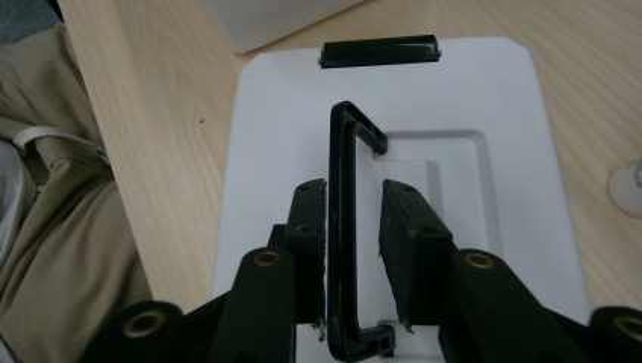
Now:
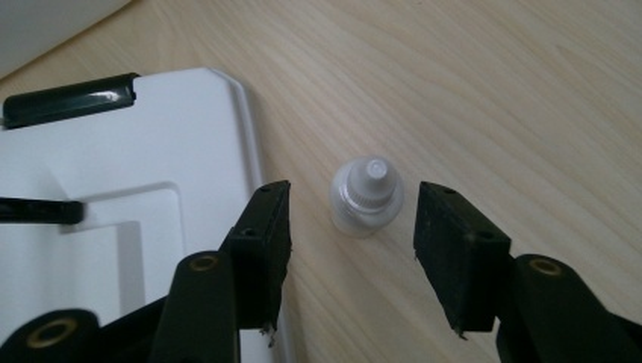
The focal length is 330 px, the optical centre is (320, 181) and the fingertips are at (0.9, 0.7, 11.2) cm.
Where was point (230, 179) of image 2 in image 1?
[537, 136]
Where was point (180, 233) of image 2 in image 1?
[479, 179]
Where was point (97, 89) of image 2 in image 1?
[405, 44]
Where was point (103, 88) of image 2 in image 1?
[411, 44]
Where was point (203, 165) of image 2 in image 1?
[509, 120]
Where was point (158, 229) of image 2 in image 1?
[456, 172]
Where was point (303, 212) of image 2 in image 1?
[575, 185]
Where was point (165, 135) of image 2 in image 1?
[470, 90]
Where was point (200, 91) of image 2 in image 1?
[503, 56]
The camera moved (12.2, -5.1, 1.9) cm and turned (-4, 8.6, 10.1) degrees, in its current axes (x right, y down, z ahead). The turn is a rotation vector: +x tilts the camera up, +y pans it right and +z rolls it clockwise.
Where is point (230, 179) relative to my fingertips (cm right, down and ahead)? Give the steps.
In image 1: (537, 136)
Lens distortion: small
With the camera's turn undone = (537, 136) rotated by (4, -8.6, -10.1) degrees = (463, 86)
Disparity in x = 463 - 230 = 233 px
Pixels from centre = 463 - 320 = 143 px
Depth = (focal length × move right - pixels from centre × move ahead) / disparity = (330 × 12.2 - 143 × 1.9) / 233 = (4026 - 271.7) / 233 = 3754.3 / 233 = 16.1 cm
Right of the camera = (x - centre x) × depth / focal length = (230 - 320) × 16.1 / 330 = -4.4 cm
Down from the camera = (y - centre y) × depth / focal length = (179 - 181) × 16.1 / 330 = -0.1 cm
From the fingertips = (right, down, depth) - fingertips = (-4.4, -0.1, 16.1) - (0.9, 0.7, 11.2) = (-5.3, -0.8, 4.9) cm
Would the fingertips close on that exact spot? no
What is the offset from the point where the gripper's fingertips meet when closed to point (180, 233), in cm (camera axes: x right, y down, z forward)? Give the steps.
In image 1: (479, 179)
Lens distortion: small
With the camera's turn undone = (479, 179) rotated by (4, -8.6, -10.1) degrees = (418, 135)
Disparity in x = 418 - 180 = 238 px
Pixels from centre = 418 - 320 = 98 px
Depth = (focal length × move right - pixels from centre × move ahead) / disparity = (330 × 12.2 - 98 × 1.9) / 238 = (4026 - 186.2) / 238 = 3839.8 / 238 = 16.1 cm
Right of the camera = (x - centre x) × depth / focal length = (180 - 320) × 16.1 / 330 = -6.8 cm
Down from the camera = (y - centre y) × depth / focal length = (233 - 181) × 16.1 / 330 = 2.5 cm
From the fingertips = (right, down, depth) - fingertips = (-6.8, 2.5, 16.1) - (0.9, 0.7, 11.2) = (-7.7, 1.8, 4.9) cm
Would the fingertips close on that exact spot? no
